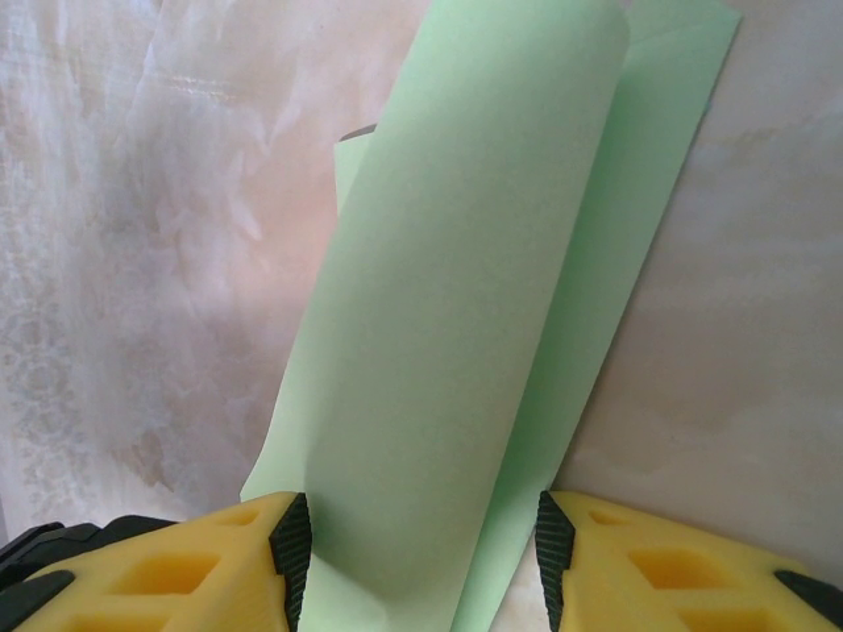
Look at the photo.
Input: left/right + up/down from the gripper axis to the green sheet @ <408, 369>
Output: left: 0.3 centimetres, up: 2.7 centimetres
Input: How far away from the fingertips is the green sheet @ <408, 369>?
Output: 2.8 centimetres
